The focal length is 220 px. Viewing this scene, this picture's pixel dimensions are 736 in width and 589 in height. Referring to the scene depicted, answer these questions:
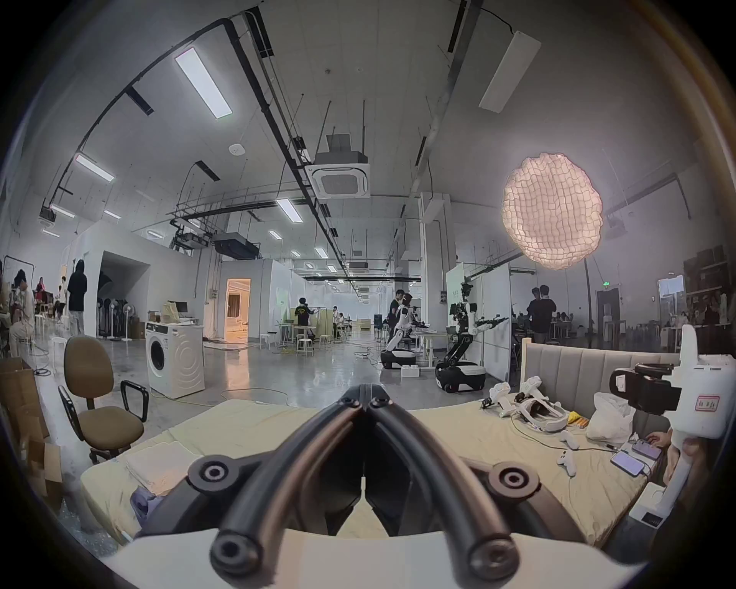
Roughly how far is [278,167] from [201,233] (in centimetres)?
345.9

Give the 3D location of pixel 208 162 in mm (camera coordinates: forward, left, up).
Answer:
(4344, 4610, 3818)

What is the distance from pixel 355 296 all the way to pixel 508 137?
22.695 ft

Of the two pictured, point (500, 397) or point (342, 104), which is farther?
point (342, 104)

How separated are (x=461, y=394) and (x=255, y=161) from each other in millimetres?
7009

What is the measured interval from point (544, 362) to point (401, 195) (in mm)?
6948

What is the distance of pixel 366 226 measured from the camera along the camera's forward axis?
8547mm

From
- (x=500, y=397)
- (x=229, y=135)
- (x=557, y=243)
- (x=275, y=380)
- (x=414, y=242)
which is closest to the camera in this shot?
(x=500, y=397)

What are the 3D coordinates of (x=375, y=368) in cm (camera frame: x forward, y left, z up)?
(433.4, -14.1, -151.7)

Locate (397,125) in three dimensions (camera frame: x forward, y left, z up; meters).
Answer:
(3.913, -0.656, 3.828)

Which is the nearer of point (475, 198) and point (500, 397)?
point (500, 397)

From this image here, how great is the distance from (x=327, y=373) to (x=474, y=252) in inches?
264.91

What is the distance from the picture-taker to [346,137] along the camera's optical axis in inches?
170.39

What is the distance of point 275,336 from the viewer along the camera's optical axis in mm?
6427

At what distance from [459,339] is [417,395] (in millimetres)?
977

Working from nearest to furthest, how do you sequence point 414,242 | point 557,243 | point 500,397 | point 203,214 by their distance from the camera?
point 500,397, point 557,243, point 203,214, point 414,242

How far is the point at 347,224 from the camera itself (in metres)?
8.68

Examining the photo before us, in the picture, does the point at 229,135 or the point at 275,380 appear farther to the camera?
the point at 229,135

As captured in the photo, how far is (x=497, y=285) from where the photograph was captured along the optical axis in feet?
9.94

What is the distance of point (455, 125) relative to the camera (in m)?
3.72

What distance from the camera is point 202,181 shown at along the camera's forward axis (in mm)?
5065

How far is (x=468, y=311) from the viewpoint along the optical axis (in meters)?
2.75

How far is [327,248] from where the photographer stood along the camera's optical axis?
8058 millimetres
